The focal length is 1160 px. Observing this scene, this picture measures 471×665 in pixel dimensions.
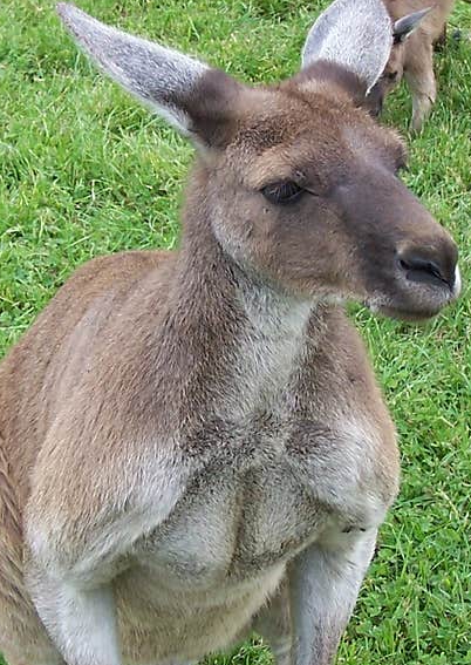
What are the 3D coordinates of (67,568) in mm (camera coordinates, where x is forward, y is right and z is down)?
(2189, -317, 444)

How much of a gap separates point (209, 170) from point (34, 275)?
81.3 inches

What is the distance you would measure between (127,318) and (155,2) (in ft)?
12.8

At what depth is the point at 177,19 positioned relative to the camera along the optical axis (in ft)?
18.7

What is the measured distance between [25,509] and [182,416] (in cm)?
52

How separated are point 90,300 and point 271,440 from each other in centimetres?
76

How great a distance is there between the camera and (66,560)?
7.16 ft

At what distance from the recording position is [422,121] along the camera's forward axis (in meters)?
5.07

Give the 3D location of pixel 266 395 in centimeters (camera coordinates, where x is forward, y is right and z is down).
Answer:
(213, 6, 12)

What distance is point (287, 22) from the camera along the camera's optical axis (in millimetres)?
5782

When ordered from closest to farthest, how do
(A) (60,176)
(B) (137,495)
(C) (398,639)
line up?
(B) (137,495) < (C) (398,639) < (A) (60,176)

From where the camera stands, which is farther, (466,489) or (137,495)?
(466,489)

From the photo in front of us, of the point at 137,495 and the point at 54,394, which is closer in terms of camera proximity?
the point at 137,495

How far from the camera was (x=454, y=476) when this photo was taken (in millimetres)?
3416

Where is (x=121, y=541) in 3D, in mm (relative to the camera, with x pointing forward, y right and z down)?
(2117, -208, 381)

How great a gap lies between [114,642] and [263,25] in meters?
4.02

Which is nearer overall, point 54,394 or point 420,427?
point 54,394

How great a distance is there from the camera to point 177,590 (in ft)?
7.47

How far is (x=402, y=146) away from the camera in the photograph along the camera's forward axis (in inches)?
87.2

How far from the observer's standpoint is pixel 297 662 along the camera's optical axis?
242cm

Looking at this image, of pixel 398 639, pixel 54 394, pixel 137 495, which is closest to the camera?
pixel 137 495

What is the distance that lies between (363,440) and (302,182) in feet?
1.65

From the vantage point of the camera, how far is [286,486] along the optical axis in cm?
214
